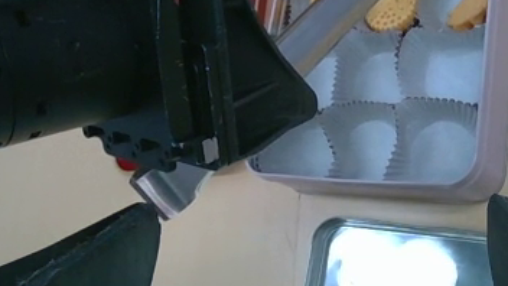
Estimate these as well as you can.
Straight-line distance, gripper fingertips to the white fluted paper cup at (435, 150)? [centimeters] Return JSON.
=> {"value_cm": 26.4}
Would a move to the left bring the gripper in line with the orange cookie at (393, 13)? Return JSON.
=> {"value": false}
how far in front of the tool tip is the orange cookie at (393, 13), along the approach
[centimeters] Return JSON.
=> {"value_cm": 27.9}
